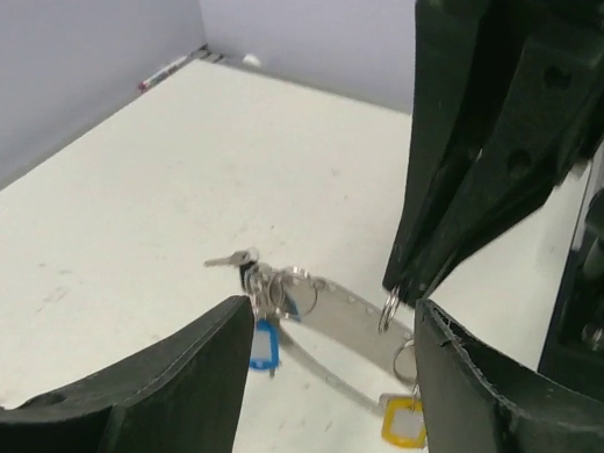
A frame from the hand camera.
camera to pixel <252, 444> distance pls 43.6 cm
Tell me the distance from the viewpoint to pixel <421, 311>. 13.1 cm
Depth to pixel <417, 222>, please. 19.0 cm
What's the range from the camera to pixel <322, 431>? 43.8 cm
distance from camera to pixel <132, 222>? 65.0 cm
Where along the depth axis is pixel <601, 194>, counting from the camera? 44.9 cm
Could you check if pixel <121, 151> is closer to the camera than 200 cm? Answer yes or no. yes
